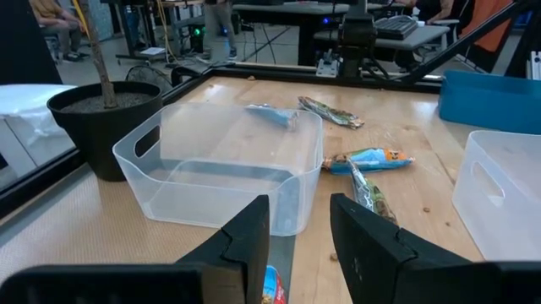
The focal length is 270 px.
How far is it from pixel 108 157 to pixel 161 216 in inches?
3.94

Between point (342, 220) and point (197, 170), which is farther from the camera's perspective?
point (197, 170)

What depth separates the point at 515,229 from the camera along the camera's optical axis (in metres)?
0.21

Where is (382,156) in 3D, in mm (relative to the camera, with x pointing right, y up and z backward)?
(146, -2, -363)

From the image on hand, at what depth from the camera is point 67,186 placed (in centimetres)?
33.1

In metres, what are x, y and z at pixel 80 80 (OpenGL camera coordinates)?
(-2.020, 0.782, -2.847)

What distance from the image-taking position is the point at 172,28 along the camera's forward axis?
3473 mm

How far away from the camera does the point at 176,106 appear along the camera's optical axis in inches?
13.58

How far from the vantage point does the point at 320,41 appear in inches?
39.09

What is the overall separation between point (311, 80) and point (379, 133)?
0.942 ft

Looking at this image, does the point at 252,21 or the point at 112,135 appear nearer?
the point at 112,135

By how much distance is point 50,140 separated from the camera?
120.8 cm

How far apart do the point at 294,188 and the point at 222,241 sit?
0.17m

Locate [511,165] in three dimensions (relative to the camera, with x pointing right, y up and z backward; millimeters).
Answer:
(264, -11, -299)

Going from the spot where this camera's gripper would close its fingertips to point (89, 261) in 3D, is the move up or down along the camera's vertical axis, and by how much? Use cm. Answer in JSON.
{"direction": "down", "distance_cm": 7.6}

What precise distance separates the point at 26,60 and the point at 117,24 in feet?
8.58

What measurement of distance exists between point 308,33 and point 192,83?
0.60 m

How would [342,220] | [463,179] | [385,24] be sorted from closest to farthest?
[342,220] → [463,179] → [385,24]

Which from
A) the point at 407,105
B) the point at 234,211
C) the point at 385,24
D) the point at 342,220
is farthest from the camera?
the point at 385,24

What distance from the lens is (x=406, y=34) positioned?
36.57 inches

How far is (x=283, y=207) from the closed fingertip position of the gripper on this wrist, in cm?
13.9

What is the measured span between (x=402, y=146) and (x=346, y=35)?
0.33m

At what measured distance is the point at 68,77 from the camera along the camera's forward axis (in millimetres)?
2950

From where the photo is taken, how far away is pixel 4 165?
143.9 cm

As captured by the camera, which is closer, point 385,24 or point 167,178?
point 167,178

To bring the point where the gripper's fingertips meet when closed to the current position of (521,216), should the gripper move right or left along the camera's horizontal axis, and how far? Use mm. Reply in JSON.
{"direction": "right", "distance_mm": 180}

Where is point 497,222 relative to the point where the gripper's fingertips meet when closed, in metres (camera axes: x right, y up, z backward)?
(0.185, -0.040, -0.125)
